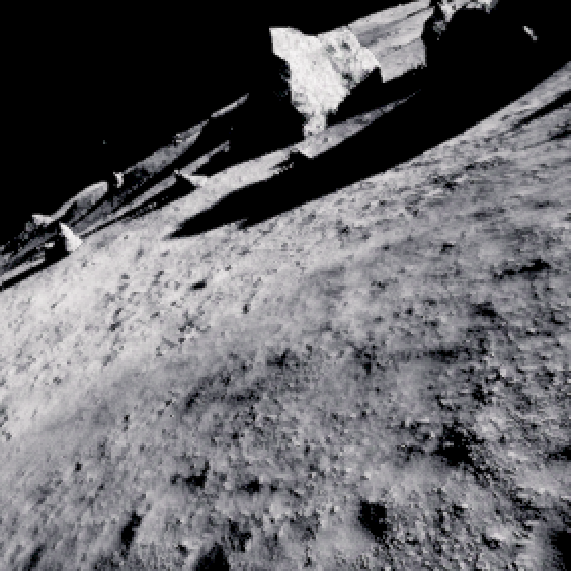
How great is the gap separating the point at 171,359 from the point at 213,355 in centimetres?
182

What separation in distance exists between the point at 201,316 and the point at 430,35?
38464 millimetres

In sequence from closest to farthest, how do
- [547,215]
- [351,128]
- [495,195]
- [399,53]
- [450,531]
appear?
1. [450,531]
2. [547,215]
3. [495,195]
4. [351,128]
5. [399,53]

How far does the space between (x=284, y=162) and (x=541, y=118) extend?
2310 centimetres

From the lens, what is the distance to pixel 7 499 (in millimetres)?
12504

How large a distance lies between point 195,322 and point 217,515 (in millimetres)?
10515

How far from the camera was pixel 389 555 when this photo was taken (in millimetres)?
5530

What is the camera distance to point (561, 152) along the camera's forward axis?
612 inches

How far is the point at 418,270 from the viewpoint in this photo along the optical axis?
41.2 feet

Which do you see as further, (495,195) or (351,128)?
(351,128)

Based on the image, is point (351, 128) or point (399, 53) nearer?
point (351, 128)

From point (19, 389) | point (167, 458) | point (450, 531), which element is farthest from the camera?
point (19, 389)

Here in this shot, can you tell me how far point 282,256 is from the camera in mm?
21532

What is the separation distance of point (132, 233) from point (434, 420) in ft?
109

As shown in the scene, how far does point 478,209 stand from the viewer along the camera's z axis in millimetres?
14527

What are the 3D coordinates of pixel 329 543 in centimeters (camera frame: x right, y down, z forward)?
(44, 258, 618)

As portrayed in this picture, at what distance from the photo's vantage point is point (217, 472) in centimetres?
898

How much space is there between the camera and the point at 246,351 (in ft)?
44.0

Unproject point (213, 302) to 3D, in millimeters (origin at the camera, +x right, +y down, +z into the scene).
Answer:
(-2078, 601, 19467)

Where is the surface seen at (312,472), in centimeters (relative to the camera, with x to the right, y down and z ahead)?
(34, 228, 762)

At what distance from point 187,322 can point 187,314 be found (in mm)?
1033

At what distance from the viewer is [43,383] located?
1935 centimetres

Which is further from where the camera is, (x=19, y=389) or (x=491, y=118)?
(x=491, y=118)
